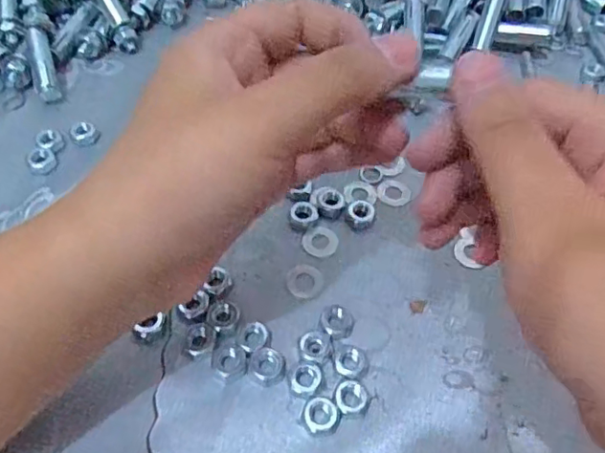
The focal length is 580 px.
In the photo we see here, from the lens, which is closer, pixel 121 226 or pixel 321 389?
pixel 121 226

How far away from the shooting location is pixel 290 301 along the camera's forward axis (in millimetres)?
248

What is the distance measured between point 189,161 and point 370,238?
5.00 inches

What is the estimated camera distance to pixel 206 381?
22.4 centimetres

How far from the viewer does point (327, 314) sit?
24.3 centimetres

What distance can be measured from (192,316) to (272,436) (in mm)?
58

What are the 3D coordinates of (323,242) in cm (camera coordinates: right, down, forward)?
(0.9, 0.7, 26.6)

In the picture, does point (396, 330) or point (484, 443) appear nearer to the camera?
point (484, 443)

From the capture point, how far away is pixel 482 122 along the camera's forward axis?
0.517 feet

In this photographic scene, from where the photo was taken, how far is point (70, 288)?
0.17 metres

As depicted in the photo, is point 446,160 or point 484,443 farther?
point 484,443

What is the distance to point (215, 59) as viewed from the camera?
18.3 cm

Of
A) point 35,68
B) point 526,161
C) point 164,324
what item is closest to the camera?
point 526,161

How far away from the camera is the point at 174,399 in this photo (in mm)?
220

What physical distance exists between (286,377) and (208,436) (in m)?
0.04

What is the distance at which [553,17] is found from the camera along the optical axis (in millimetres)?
362

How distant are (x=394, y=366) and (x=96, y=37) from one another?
251 mm

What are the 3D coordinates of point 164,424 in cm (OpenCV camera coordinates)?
(-5.1, 7.4, 21.5)

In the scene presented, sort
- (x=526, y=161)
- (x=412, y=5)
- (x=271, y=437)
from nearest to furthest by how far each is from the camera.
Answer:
(x=526, y=161), (x=271, y=437), (x=412, y=5)

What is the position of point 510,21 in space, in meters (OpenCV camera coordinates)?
(0.127, -0.125, 0.352)

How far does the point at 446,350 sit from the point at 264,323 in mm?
76

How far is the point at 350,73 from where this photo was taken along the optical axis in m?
0.17

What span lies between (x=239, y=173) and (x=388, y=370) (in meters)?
0.11
